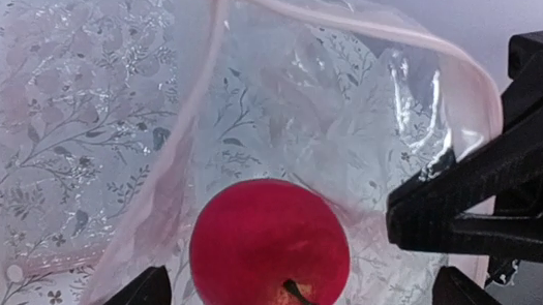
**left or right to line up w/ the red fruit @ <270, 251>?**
left

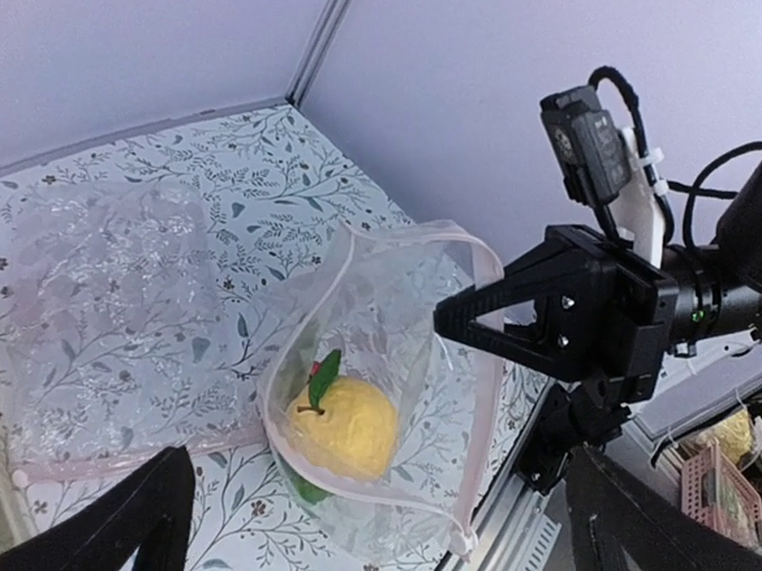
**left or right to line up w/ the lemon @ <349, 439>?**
left

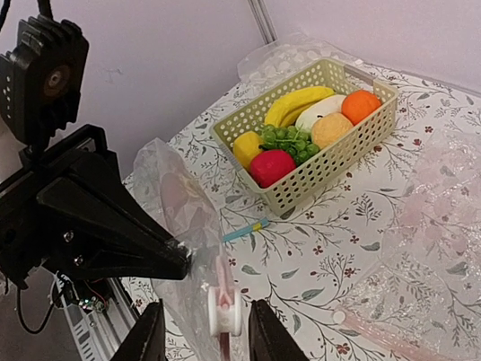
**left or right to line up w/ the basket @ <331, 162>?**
right

